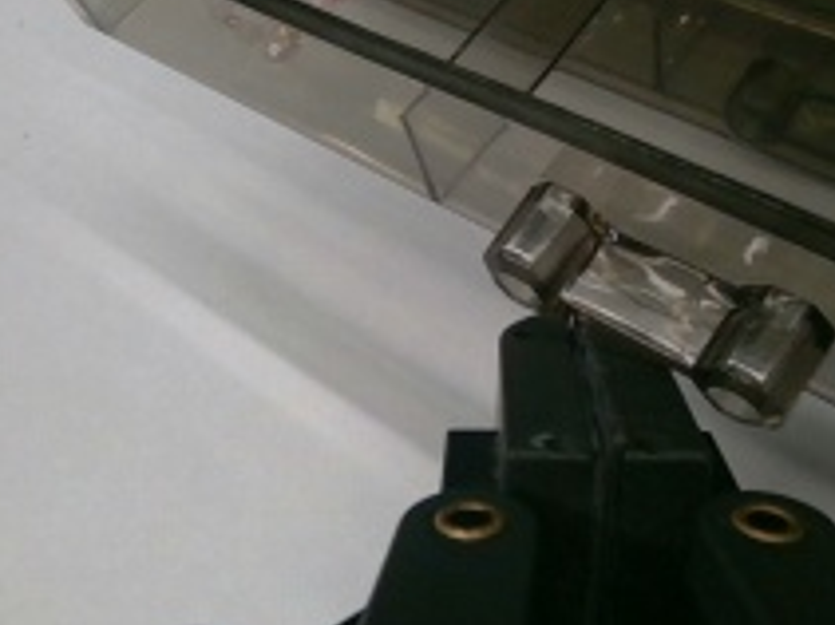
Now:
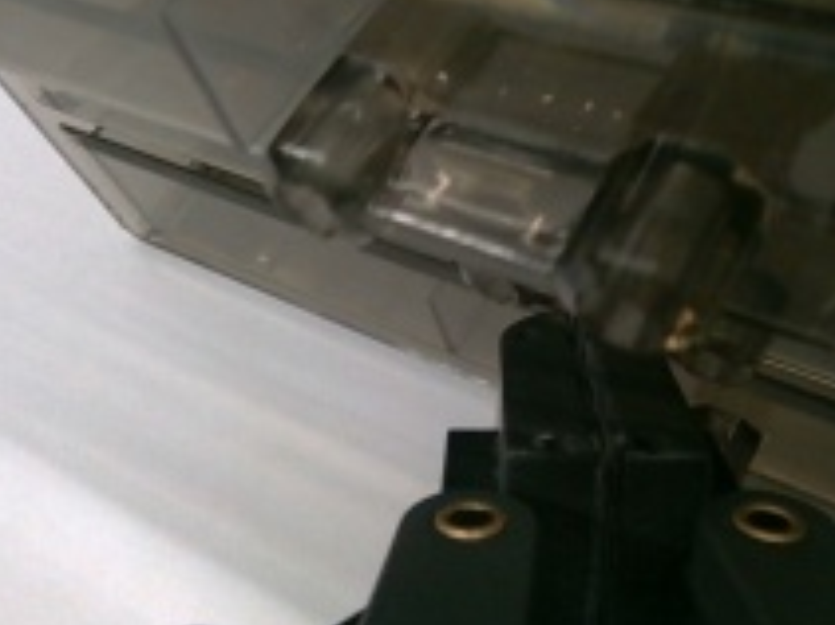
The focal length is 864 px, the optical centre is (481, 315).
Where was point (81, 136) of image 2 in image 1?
out of view
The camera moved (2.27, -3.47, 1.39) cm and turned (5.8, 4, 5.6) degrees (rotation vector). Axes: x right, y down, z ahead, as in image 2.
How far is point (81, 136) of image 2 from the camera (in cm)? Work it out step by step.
Match in image 1: out of view, so can't triangulate
Depth by eye: about 15.1 cm
